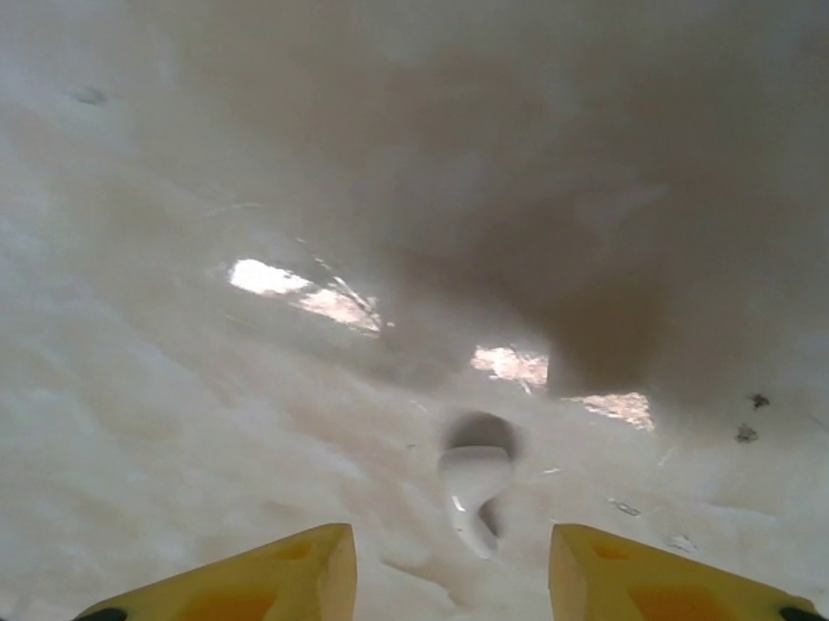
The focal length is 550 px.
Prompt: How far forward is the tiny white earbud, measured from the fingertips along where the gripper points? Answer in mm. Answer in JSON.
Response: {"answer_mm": 25}

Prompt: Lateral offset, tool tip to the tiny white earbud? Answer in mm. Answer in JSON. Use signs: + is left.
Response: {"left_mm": -5}

